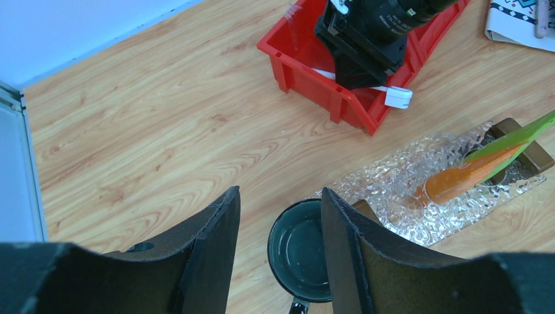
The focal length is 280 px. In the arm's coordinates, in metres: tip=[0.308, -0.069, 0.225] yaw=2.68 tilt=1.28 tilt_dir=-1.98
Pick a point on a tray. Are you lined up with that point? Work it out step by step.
Tray: pixel (406, 190)
Spot straight below the gripper: (308, 238)
Offset right in the picture ≈ 0.121 m
Offset up in the picture ≈ 0.058 m
Picture right, in the arm's axes = (cos(yaw), sin(yaw)) = (cos(2.68), sin(2.68)) = (-0.895, 0.445)
Picture up, in the arm's axes = (-sin(yaw), cos(yaw)) = (-0.445, -0.895)
Move = offset right · picture right + offset up · picture up = 0.121 · (-0.895, 0.445) + 0.058 · (-0.445, -0.895) = (-0.134, 0.002) m
Goal = tip + move = (0.308, -0.069) + (-0.134, 0.002) = (0.174, -0.067) m
Length of the move = √((-0.134)² + 0.002²) = 0.134 m
Lined up (within 0.02 m)? 0.134 ≥ 0.02, so no
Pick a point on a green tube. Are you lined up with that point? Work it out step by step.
Green tube: pixel (517, 140)
Spot straight below the gripper: (308, 238)
Offset right in the picture ≈ 0.161 m
Offset up in the picture ≈ 0.050 m
Picture right, in the arm's axes = (cos(yaw), sin(yaw)) = (cos(2.68), sin(2.68)) = (-0.895, 0.445)
Picture up, in the arm's axes = (-sin(yaw), cos(yaw)) = (-0.445, -0.895)
Move = offset right · picture right + offset up · picture up = 0.161 · (-0.895, 0.445) + 0.050 · (-0.445, -0.895) = (-0.166, 0.027) m
Goal = tip + move = (0.308, -0.069) + (-0.166, 0.027) = (0.142, -0.042) m
Length of the move = √((-0.166)² + 0.027²) = 0.168 m
Lined up (within 0.02 m)? 0.168 ≥ 0.02, so no
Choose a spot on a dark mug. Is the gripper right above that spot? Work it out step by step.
Dark mug: pixel (302, 252)
Spot straight below the gripper: (308, 238)
Offset right in the picture ≈ -0.007 m
Offset up in the picture ≈ -0.015 m
Picture right, in the arm's axes = (cos(yaw), sin(yaw)) = (cos(2.68), sin(2.68)) = (-0.895, 0.445)
Picture up, in the arm's axes = (-sin(yaw), cos(yaw)) = (-0.445, -0.895)
Move = offset right · picture right + offset up · picture up = -0.007 · (-0.895, 0.445) + (-0.015) · (-0.445, -0.895) = (0.013, 0.010) m
Goal = tip + move = (0.308, -0.069) + (0.013, 0.010) = (0.321, -0.059) m
Length of the move = √(0.013² + 0.010²) = 0.016 m
Lined up (within 0.02 m)? 0.016 < 0.02, so yes
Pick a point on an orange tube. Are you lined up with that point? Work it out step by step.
Orange tube: pixel (458, 183)
Spot straight below the gripper: (308, 238)
Offset right in the picture ≈ 0.129 m
Offset up in the picture ≈ 0.028 m
Picture right, in the arm's axes = (cos(yaw), sin(yaw)) = (cos(2.68), sin(2.68)) = (-0.895, 0.445)
Picture up, in the arm's axes = (-sin(yaw), cos(yaw)) = (-0.445, -0.895)
Move = offset right · picture right + offset up · picture up = 0.129 · (-0.895, 0.445) + 0.028 · (-0.445, -0.895) = (-0.128, 0.032) m
Goal = tip + move = (0.308, -0.069) + (-0.128, 0.032) = (0.180, -0.037) m
Length of the move = √((-0.128)² + 0.032²) = 0.132 m
Lined up (within 0.02 m)? 0.132 ≥ 0.02, so no
